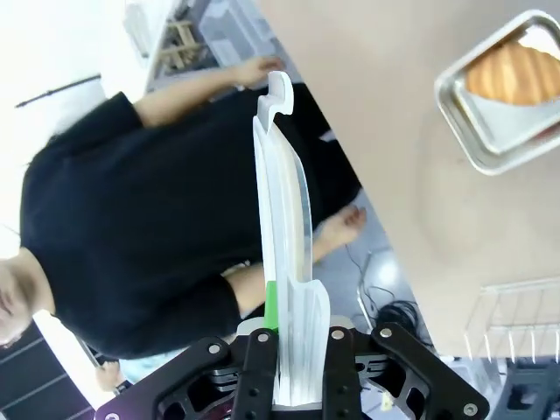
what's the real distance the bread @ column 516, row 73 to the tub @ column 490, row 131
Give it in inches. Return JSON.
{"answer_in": 4.1}
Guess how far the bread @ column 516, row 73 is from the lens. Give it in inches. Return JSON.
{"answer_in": 9.6}
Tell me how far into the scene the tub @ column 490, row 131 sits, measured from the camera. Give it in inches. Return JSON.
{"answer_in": 13.2}
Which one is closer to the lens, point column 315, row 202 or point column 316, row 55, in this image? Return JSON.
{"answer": "point column 316, row 55"}
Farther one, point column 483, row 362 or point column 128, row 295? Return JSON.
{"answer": "point column 483, row 362"}
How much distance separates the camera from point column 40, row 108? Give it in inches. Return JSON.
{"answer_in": 79.4}
